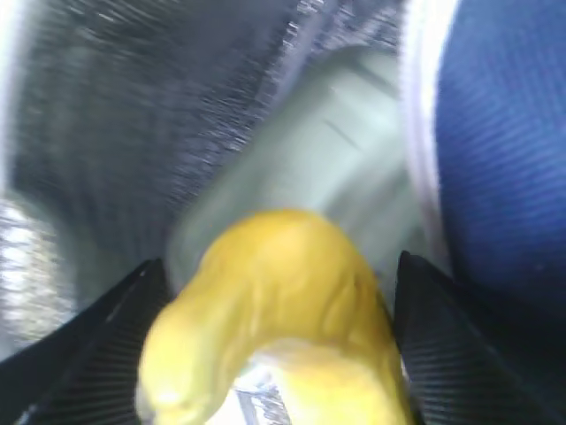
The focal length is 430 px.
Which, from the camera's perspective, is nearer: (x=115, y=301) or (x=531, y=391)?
(x=531, y=391)

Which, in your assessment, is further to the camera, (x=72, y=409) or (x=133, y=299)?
(x=133, y=299)

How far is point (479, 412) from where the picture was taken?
2.94 inches

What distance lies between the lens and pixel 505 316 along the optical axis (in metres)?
0.09

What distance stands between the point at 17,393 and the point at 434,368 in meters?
0.08

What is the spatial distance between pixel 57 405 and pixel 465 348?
68 millimetres

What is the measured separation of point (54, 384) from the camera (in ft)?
0.21

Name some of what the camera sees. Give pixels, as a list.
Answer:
- lunch box (327,159)

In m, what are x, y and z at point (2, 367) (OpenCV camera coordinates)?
(-0.046, 0.028, 0.071)

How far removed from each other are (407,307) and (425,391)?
1.9cm

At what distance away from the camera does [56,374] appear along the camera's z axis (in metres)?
0.07

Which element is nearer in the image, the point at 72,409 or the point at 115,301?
the point at 72,409

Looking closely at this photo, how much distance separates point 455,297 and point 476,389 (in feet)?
0.07

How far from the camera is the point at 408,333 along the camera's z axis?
10.9 centimetres

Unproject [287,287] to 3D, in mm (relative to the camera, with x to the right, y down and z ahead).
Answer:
(1, 18, 87)

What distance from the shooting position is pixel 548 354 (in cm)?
7.3

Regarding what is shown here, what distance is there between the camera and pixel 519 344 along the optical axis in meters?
0.08

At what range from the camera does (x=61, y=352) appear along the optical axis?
0.246 feet
